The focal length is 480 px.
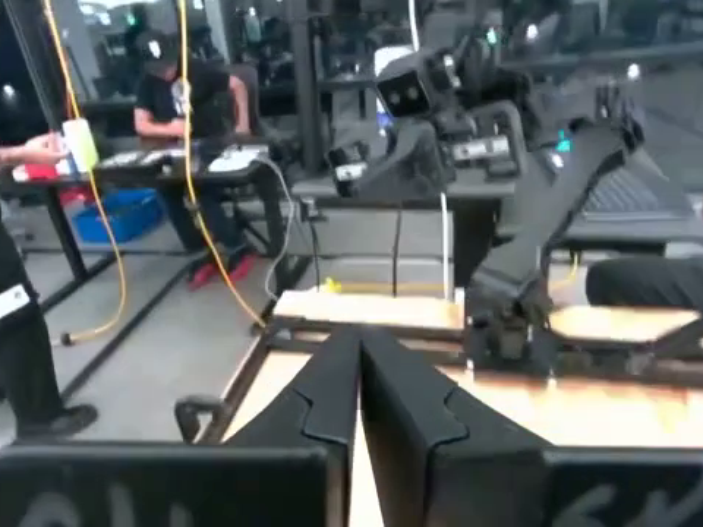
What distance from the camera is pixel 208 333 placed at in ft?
7.423

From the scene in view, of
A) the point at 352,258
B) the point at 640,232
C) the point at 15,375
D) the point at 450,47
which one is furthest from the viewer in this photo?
the point at 352,258

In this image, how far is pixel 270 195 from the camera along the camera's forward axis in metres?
2.193

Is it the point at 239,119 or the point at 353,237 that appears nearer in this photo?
the point at 239,119

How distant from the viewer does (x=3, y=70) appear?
339.2 centimetres

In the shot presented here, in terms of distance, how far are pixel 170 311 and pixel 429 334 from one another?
6.656 feet

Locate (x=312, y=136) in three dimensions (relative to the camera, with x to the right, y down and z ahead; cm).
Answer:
(-8.6, -27.5, 103.1)

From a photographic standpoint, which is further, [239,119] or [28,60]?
[28,60]

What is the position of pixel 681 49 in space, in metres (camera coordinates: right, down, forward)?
(2.082, -1.360, 3.186)

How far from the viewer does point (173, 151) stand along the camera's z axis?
2092mm

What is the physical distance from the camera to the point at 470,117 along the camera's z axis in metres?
0.379

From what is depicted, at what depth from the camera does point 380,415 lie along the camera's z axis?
0.290 ft

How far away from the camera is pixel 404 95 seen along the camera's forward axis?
0.406 meters

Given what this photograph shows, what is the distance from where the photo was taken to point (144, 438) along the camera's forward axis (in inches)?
66.51

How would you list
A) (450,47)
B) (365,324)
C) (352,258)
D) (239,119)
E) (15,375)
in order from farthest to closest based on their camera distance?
(352,258) → (239,119) → (15,375) → (365,324) → (450,47)

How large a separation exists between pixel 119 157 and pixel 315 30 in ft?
5.028

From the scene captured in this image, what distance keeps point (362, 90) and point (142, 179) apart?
1.696 m

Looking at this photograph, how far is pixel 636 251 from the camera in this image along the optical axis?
90.5 cm

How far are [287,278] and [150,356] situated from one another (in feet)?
2.642

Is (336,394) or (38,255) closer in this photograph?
(336,394)

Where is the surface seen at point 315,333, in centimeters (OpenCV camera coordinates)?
(-6.0, 11.4, 77.8)

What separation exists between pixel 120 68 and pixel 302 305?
3.342m

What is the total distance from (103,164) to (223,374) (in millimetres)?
1088
